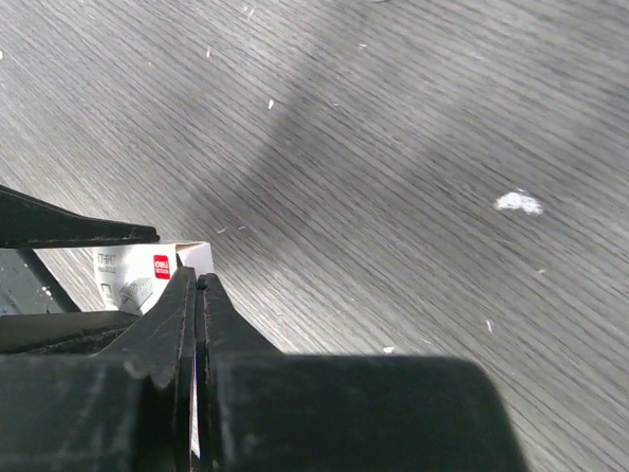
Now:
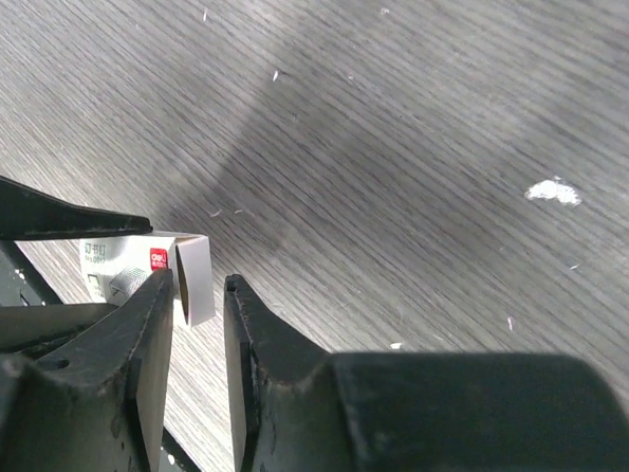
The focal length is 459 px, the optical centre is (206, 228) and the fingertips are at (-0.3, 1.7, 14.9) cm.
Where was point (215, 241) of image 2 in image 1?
[222, 255]
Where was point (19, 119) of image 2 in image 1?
[46, 147]
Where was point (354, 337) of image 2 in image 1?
[350, 342]
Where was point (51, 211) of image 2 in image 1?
[53, 221]
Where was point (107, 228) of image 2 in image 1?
[111, 236]
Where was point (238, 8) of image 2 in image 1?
[236, 46]
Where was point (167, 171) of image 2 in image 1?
[178, 193]
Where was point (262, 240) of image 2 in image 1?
[264, 254]
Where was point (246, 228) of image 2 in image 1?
[250, 242]
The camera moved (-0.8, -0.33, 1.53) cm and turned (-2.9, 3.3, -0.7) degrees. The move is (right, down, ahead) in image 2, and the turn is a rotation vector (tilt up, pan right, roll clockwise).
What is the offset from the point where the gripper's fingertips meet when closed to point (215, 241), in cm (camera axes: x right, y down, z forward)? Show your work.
Same point in image 1: (222, 255)
Lens distortion: small
With the camera's turn undone = (222, 255) rotated by (2.9, -3.3, 0.7) degrees = (195, 232)
Shift in x = 195 − 215 = -20 px
Pixels from centre = 195 − 206 = -11 px
Depth = (focal length × move right − pixels from centre × move ahead) ÷ shift = (459 × (-0.8) − (-11) × 1.53) ÷ (-20) = (-367.2 − (-16.83)) ÷ (-20) = -350.37 ÷ (-20) = 17.5 cm
Right of the camera = (x − centre x) × depth ÷ focal length = (215 − 206) × 17.5 ÷ 459 = 0.3 cm
Down from the camera = (y − centre y) × depth ÷ focal length = (241 − 228) × 17.5 ÷ 459 = 0.5 cm
From the fingertips = (right, down, depth) − fingertips = (0.3, 0.5, 17.5) − (-0.3, 1.7, 14.9) = (0.6, -1.2, 2.6) cm
Between the fingers? no
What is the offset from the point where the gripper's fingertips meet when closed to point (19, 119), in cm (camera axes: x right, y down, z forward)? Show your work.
Same point in image 1: (46, 147)
Lens distortion: small
With the camera's turn undone = (46, 147) rotated by (2.9, -3.3, 0.7) degrees = (15, 119)
Shift in x = 15 − 19 = -4 px, too small to triangulate
Estimated depth ≈ 24.0 cm
Right of the camera = (x − centre x) × depth ÷ focal length = (19 − 206) × 24.0 ÷ 459 = -9.8 cm
Down from the camera = (y − centre y) × depth ÷ focal length = (119 − 228) × 24.0 ÷ 459 = -5.7 cm
From the fingertips = (right, down, depth) − fingertips = (-9.8, -5.7, 24.0) − (-0.3, 1.7, 14.9) = (-9.5, -7.4, 9.1) cm
Between the fingers? no
